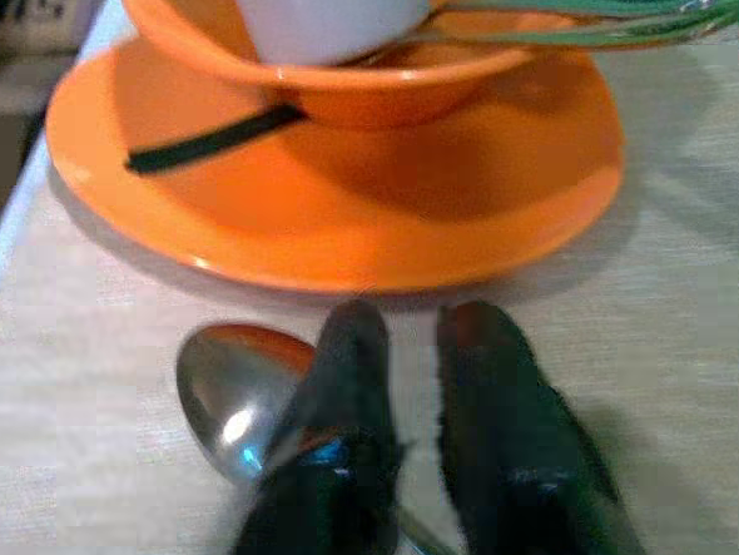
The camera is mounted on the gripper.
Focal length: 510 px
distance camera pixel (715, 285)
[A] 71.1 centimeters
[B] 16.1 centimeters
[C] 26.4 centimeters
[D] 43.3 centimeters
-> B
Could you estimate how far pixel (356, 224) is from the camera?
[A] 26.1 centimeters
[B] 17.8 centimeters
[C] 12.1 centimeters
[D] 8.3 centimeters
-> B
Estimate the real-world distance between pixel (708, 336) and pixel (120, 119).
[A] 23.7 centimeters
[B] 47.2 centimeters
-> A
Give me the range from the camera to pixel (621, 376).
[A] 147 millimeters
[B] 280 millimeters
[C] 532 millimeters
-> A
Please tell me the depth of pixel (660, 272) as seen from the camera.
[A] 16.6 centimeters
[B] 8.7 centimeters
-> A
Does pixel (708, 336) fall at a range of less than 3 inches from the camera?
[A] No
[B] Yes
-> A
